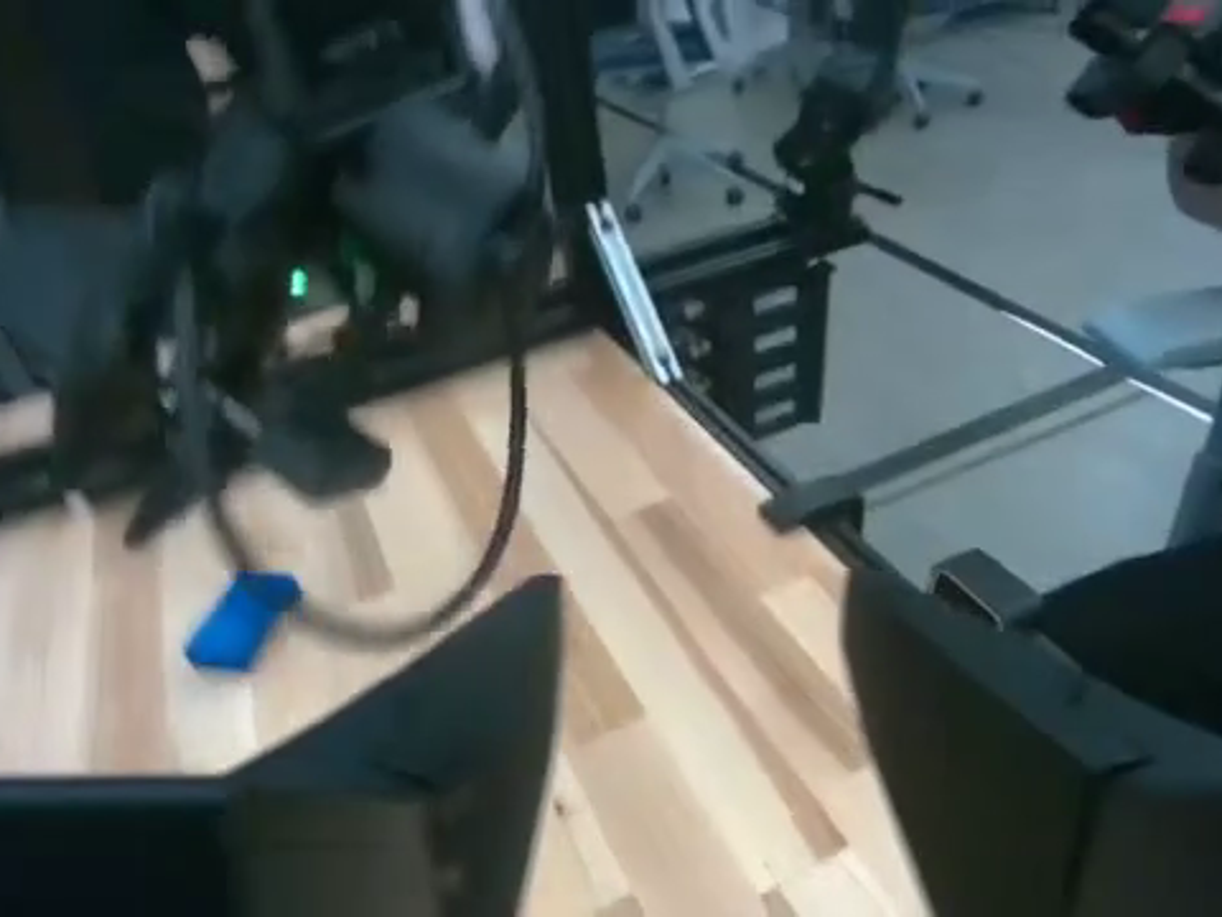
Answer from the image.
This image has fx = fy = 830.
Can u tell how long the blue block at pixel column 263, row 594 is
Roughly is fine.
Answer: 63mm
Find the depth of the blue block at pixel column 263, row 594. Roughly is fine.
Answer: 479mm
